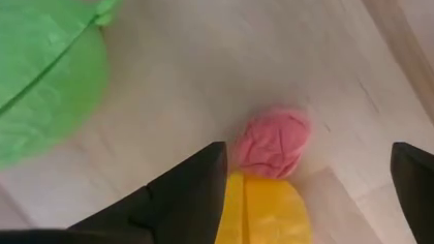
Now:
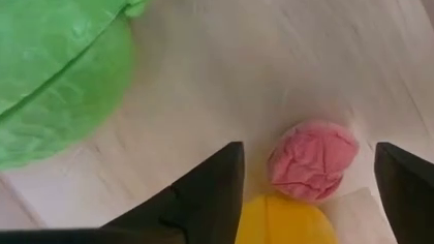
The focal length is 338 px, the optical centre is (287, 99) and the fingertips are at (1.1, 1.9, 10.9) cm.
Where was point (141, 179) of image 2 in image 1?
[122, 171]
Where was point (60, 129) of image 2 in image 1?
[43, 128]
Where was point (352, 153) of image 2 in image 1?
[306, 133]
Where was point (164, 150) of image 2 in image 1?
[142, 142]
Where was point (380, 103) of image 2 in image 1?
[332, 89]
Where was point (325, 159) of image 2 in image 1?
[282, 140]
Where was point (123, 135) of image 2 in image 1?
[103, 131]
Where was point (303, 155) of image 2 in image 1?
[262, 138]
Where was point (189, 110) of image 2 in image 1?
[162, 105]
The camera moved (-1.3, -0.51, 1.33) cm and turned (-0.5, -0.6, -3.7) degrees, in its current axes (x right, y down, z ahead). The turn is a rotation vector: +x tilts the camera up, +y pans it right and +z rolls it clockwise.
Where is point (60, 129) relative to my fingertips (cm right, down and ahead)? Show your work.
Same point in image 1: (43, 128)
Lens distortion: small
With the camera's turn undone = (43, 128) rotated by (0.5, 0.6, 3.7) degrees = (47, 109)
Shift in y = 109 − 129 = -20 px
Pixels from centre = 109 − 99 = 10 px
Depth = (focal length × move down − pixels from centre × move ahead) / shift = (338 × (-0.51) − 10 × 1.33) / (-20) = (-172.38 − 13.3) / (-20) = -185.68 / (-20) = 9.3 cm
Right of the camera = (x − centre x) × depth / focal length = (60 − 287) × 9.3 / 338 = -6.2 cm
Down from the camera = (y − centre y) × depth / focal length = (129 − 99) × 9.3 / 338 = 0.8 cm
Offset = (right, down, depth) − fingertips = (-6.2, 0.8, 9.3) − (1.1, 1.9, 10.9) = (-7.3, -1.1, -1.6) cm
Is that point where the fingertips would close? no
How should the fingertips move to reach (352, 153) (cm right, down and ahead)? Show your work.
Same point in image 1: (306, 133)
Lens distortion: small
With the camera's turn undone = (306, 133) rotated by (0.5, 0.6, 3.7) degrees = (307, 131)
Shift in x = 307 − 352 = -45 px
Pixels from centre = 307 − 287 = 20 px
Depth = (focal length × move right − pixels from centre × move ahead) / shift = (338 × (-1.3) − 20 × 1.33) / (-45) = (-439.4 − 26.6) / (-45) = -466 / (-45) = 10.4 cm
Right of the camera = (x − centre x) × depth / focal length = (352 − 287) × 10.4 / 338 = 2.0 cm
Down from the camera = (y − centre y) × depth / focal length = (153 − 99) × 10.4 / 338 = 1.7 cm
Offset = (right, down, depth) − fingertips = (2.0, 1.7, 10.4) − (1.1, 1.9, 10.9) = (0.9, -0.2, -0.5) cm
Is that point where the fingertips would close? yes
